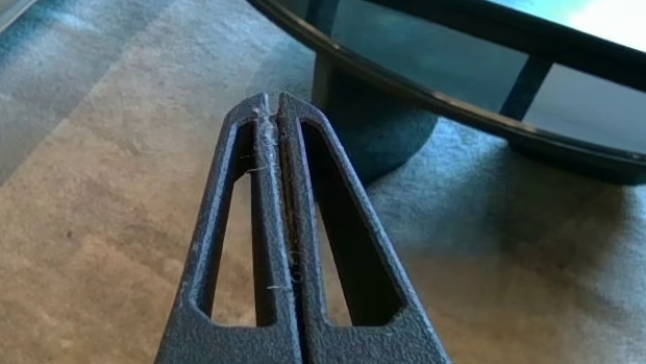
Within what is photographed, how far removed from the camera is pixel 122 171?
1041 mm

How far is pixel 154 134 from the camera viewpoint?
3.628ft

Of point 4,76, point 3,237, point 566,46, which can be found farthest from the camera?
point 4,76

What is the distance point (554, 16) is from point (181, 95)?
0.669 m

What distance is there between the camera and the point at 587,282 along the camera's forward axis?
3.502 ft

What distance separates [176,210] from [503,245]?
0.494 m

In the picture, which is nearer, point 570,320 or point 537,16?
point 537,16

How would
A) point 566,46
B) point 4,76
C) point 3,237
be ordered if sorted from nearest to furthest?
point 566,46 < point 3,237 < point 4,76

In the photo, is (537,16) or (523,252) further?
(523,252)

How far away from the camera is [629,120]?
2.052 ft

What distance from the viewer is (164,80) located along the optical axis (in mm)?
1189

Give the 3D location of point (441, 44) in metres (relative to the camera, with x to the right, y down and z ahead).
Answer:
(0.106, -0.127, 0.652)

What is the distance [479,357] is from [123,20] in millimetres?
865

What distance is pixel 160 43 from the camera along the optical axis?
125.4cm

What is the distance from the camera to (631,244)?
1134 mm

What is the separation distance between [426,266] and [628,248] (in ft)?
1.080

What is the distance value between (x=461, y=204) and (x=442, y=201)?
2.9 cm

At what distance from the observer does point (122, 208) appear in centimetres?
99.5

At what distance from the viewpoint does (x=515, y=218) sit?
112.4 cm

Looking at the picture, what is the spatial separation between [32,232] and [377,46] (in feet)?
1.935

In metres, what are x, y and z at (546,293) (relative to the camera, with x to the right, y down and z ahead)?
(0.310, 0.158, 1.038)

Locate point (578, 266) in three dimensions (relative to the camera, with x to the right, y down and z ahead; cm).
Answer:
(36.9, 12.4, 108.2)
